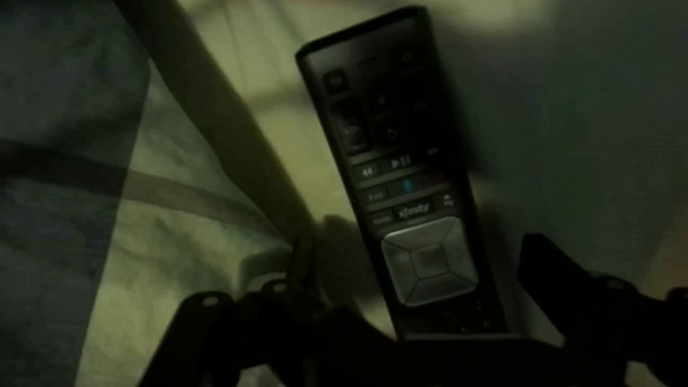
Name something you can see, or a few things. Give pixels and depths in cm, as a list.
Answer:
- remote (401, 161): 14.9 cm

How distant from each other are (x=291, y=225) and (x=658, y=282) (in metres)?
0.165

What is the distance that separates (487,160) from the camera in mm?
165

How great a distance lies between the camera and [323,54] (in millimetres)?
142

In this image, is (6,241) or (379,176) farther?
(379,176)

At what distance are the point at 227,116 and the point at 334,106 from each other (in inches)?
2.28

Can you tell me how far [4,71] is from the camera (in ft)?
0.332

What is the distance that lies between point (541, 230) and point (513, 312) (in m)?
0.040

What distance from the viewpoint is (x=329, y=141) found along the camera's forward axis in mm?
151

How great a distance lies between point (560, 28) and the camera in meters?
0.148

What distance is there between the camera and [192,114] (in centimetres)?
17.9

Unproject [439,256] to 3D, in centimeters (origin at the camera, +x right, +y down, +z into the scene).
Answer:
(3.7, 2.4, 15.7)

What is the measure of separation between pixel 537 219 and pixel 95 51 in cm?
17.2

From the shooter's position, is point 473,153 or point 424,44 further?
point 473,153

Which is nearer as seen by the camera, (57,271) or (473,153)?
(57,271)

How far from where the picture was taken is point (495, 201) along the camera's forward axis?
16.8 cm

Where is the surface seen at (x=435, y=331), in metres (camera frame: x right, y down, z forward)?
(0.037, 0.057, 0.165)

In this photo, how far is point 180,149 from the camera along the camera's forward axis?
0.126 meters
